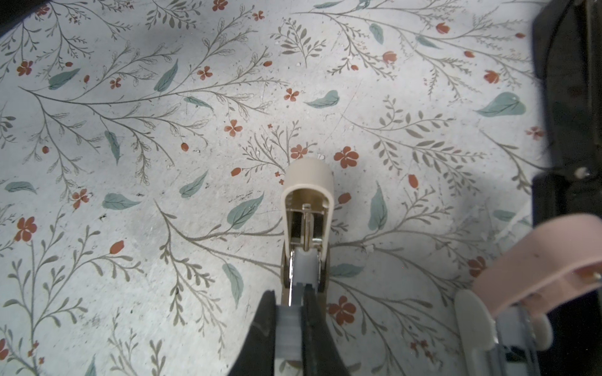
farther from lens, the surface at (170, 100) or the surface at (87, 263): the surface at (170, 100)
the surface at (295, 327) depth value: 82 millimetres
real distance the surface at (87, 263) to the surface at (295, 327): 166 millimetres
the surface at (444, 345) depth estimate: 122 millimetres
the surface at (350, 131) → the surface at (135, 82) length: 201 millimetres
